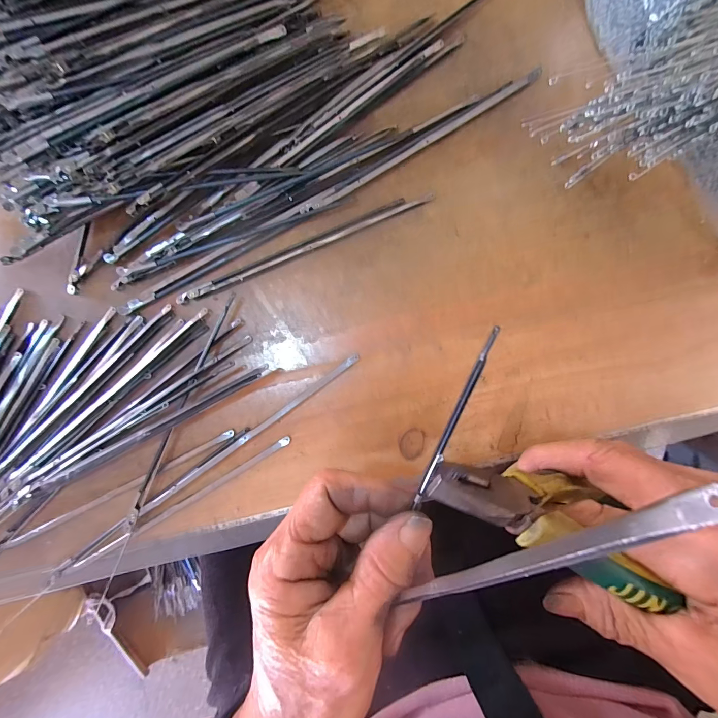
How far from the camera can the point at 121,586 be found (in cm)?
77.9

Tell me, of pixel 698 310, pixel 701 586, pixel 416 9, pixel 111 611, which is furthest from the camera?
pixel 111 611

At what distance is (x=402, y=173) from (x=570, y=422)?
20.3 centimetres

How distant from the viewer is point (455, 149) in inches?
9.41

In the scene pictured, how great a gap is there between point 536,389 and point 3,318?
380 mm

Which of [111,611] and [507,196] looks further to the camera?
[111,611]

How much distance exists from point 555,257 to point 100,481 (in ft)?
1.15

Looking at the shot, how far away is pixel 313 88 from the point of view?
9.21 inches

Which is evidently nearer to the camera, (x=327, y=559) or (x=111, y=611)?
(x=327, y=559)

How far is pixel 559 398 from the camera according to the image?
22.2 centimetres

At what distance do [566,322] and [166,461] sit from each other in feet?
0.94

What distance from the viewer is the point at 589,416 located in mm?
221

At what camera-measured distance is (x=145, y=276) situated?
244mm

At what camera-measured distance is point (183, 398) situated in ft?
0.76

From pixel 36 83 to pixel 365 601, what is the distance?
1.117 ft

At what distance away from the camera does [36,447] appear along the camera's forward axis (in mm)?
231

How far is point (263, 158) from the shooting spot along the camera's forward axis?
0.24m

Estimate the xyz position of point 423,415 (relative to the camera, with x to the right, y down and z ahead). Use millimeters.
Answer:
(43, 38, 228)

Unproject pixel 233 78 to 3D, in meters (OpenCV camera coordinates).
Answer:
(-0.082, -0.184, 0.224)

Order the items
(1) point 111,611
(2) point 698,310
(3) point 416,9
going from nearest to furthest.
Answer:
(2) point 698,310 < (3) point 416,9 < (1) point 111,611

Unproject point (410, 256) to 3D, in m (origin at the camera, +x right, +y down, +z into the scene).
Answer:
(0.035, -0.070, 0.235)

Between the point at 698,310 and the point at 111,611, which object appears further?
the point at 111,611

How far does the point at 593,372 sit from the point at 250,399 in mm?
229
